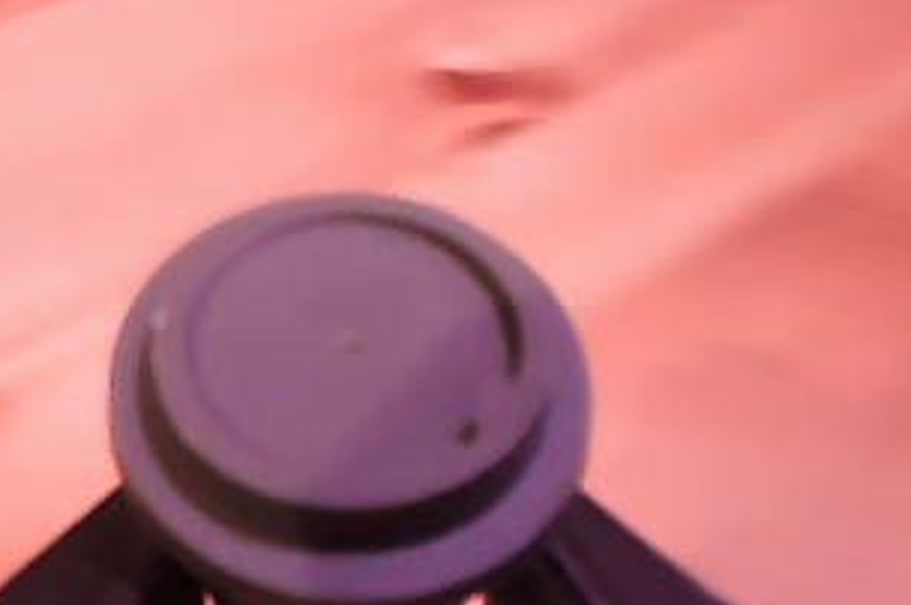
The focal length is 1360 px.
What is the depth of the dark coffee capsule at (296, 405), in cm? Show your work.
Actual size ≈ 3.2 cm
Endpoints: (109, 405), (588, 405)
Size in pixels = 588 - 109 = 479 px
Distance from the camera = focal length · actual size / size in pixels = 1360 · 3.2 / 479 = 9.1 cm
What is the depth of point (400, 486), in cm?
8.4
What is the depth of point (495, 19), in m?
0.332
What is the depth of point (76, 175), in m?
0.292
